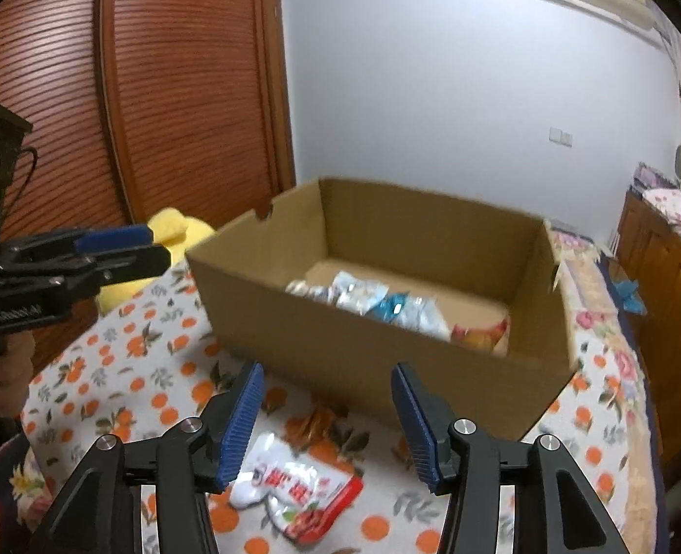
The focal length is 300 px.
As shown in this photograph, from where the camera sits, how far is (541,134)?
1.442m

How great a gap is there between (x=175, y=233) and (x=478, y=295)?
67.1 centimetres

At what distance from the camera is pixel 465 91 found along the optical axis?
4.976 ft

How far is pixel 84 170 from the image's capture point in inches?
22.16

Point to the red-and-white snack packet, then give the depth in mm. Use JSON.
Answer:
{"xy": [297, 495], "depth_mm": 171}

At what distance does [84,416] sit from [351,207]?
43.0 cm

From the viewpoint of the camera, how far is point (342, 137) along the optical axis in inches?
80.25

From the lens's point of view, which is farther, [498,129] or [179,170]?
[498,129]

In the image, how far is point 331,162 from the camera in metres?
2.191

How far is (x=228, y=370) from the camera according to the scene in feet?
0.940

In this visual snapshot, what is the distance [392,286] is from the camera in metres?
0.396

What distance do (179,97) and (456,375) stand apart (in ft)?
3.423

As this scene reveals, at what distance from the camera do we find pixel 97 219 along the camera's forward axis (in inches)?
25.29

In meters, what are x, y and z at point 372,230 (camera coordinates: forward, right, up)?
(0.409, 0.044, 0.063)

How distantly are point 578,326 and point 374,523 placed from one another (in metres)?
0.824

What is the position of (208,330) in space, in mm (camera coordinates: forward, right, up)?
(336, -159, -64)

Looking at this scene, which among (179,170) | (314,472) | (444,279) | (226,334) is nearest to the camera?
(314,472)

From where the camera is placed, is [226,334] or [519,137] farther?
[519,137]
